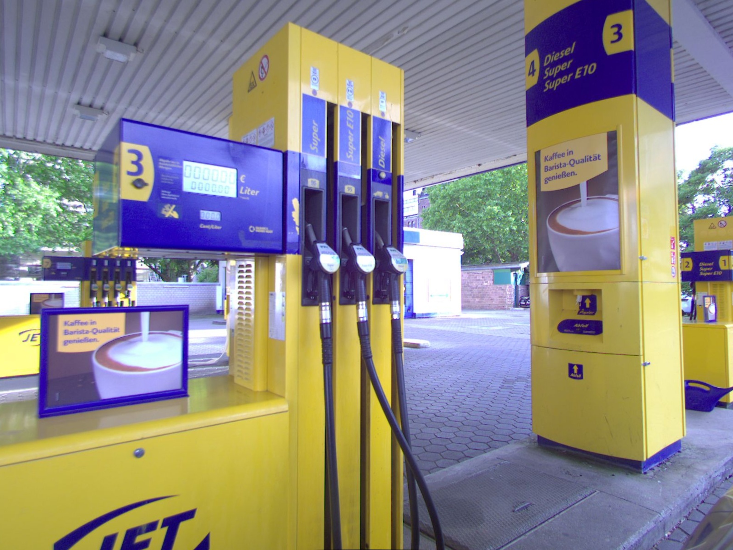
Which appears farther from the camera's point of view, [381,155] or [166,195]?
[381,155]

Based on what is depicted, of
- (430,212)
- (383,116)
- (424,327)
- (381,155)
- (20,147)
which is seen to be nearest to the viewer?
(383,116)

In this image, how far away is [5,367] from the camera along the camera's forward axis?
652 centimetres

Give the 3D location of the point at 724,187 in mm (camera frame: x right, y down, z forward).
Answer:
(17914, -4221, 22465)

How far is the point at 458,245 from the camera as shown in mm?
25457

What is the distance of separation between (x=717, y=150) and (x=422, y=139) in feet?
90.3

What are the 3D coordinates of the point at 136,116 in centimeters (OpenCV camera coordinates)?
(-68, -45, 135)

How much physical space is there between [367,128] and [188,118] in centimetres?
61

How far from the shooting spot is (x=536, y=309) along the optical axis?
3764 mm

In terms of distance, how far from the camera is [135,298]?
752 centimetres

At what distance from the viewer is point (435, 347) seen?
35.9ft

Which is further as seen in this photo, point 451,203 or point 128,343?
point 451,203

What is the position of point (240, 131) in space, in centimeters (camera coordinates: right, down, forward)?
(-37, -41, 134)

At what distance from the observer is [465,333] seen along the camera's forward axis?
50.9 feet

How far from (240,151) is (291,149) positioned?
0.15 metres

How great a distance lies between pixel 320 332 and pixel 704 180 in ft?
69.1

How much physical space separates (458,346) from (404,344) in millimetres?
1368

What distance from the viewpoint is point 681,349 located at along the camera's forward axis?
5.37 meters

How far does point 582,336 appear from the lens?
606 inches

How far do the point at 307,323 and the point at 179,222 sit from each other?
18568mm

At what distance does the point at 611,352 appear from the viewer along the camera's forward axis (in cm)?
1095

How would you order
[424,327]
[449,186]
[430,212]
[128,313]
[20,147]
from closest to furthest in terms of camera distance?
1. [128,313]
2. [20,147]
3. [424,327]
4. [449,186]
5. [430,212]

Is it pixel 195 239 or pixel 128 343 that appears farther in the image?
pixel 128 343
